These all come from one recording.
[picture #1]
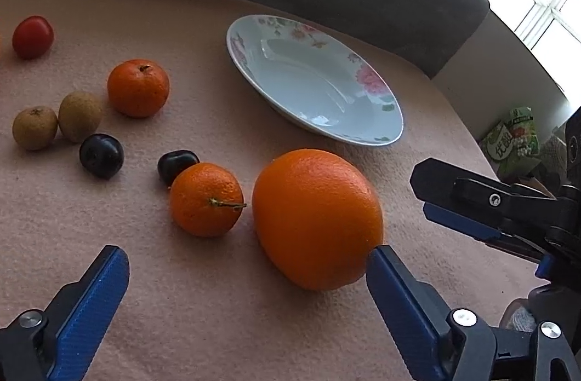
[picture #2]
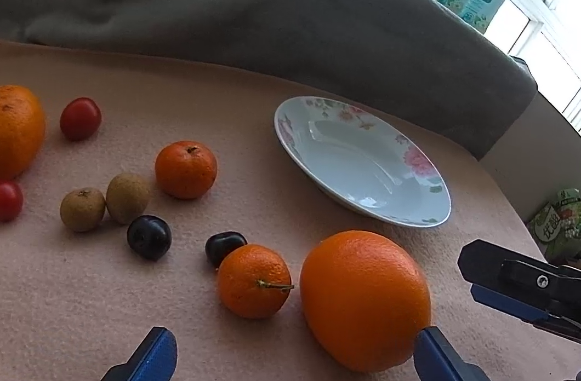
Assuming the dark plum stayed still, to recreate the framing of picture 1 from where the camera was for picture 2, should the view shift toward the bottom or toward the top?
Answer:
toward the bottom
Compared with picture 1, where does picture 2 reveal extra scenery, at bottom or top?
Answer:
top
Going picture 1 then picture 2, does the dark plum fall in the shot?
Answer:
yes
